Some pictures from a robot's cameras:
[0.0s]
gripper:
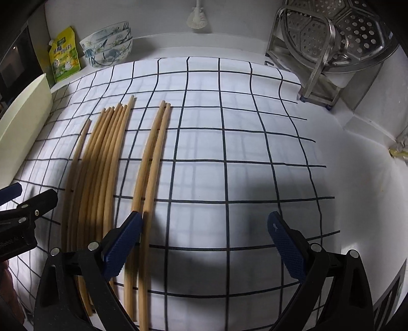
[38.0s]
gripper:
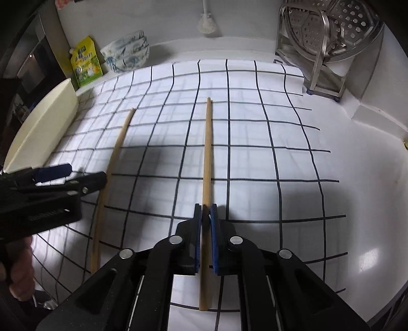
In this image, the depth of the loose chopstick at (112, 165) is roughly 0.167 m.
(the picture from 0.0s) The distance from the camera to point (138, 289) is 0.089 m.
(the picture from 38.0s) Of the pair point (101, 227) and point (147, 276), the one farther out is point (101, 227).
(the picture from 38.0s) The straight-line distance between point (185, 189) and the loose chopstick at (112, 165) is 0.101 m.
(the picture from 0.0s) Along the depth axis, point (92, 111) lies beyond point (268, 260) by 0.072 m.
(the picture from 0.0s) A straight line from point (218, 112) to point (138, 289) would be 0.198 m long.
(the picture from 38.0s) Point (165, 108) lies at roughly 0.207 m from the camera.
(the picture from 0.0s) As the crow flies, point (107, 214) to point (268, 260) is 0.141 m.
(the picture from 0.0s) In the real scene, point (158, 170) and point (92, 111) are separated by 0.160 m, point to point.
